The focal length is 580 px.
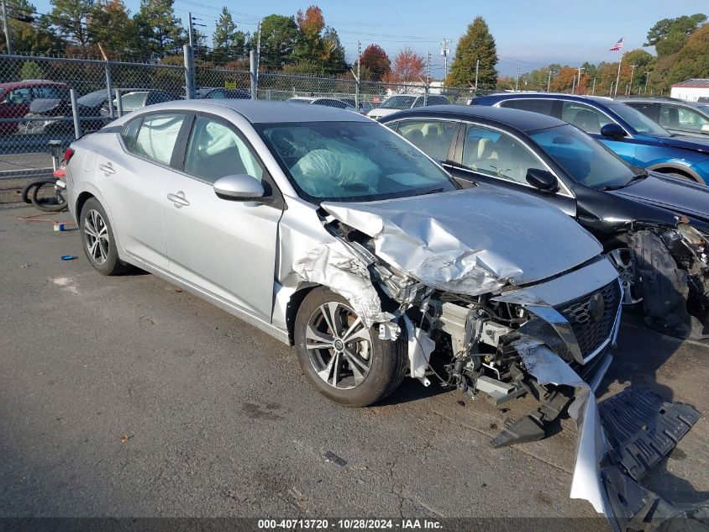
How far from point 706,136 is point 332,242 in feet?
31.9

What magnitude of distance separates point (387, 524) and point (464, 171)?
13.6 ft

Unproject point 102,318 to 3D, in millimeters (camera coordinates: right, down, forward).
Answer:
(-2056, 432, 4721)

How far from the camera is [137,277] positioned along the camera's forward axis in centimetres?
566

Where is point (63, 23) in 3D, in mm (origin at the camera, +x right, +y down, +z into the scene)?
(-23984, -19937, 47608)

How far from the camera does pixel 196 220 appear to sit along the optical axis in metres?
4.20

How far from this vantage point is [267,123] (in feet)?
13.8

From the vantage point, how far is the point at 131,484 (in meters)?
2.81

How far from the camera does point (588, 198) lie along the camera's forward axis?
5.37 meters

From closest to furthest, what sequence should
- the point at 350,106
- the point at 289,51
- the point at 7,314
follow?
the point at 7,314 → the point at 350,106 → the point at 289,51

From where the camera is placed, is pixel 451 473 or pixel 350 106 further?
pixel 350 106

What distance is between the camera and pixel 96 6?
49.7m

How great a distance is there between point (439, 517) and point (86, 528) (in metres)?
1.58

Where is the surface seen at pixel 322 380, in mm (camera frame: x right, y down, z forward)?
(-201, 710, 3592)

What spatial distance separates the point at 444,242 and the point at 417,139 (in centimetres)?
353

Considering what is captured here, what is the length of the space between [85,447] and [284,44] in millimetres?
70587

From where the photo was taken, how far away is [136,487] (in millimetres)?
2788

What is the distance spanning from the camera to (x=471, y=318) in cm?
307

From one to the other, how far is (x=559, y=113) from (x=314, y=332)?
270 inches

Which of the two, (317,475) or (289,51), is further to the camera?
(289,51)

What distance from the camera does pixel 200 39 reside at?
49.3 metres

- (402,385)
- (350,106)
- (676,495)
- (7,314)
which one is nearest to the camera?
(676,495)
